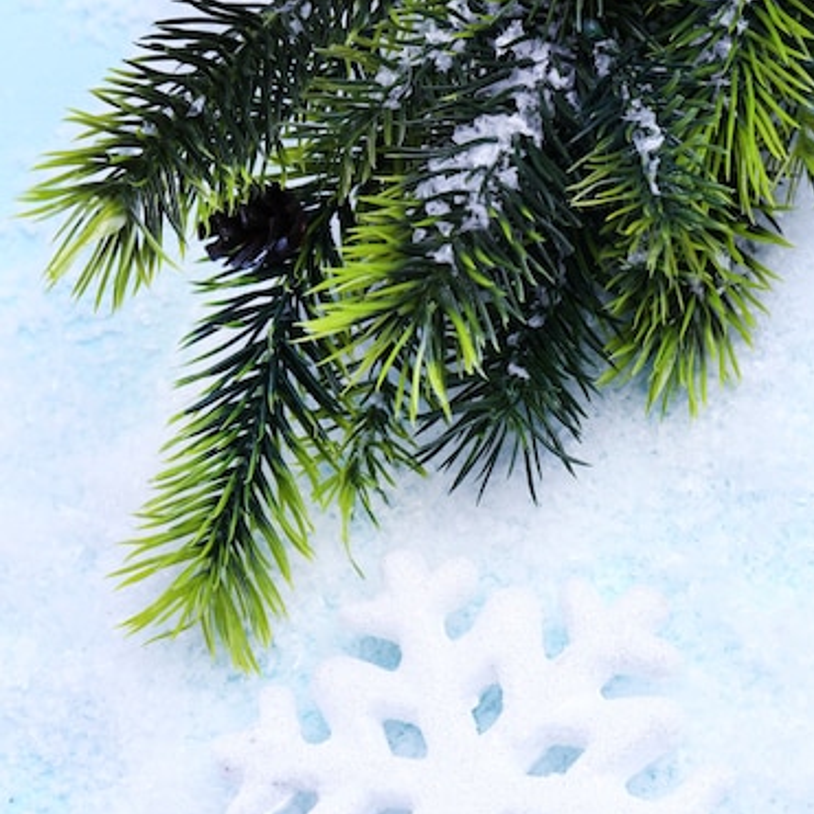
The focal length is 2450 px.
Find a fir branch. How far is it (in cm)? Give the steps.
Location: (242, 450)
Edge pixels: (207, 639), (295, 213)
Span in the image = √((295 − 207)² + (639 − 213)²) = 435 px
Real span ≈ 7.7 cm
Depth = focal length × real span ÷ span in the image = 2450 × 7.7 ÷ 435 = 43.4 cm
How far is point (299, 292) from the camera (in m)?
0.435
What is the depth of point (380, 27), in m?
0.415
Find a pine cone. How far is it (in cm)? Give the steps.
Location: (257, 229)
Edge pixels: (207, 249), (306, 211)
Span in the image = √((306 − 207)² + (249 − 211)²) = 106 px
Real span ≈ 1.9 cm
Depth = focal length × real span ÷ span in the image = 2450 × 1.9 ÷ 106 = 43.9 cm
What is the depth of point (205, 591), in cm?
43.3
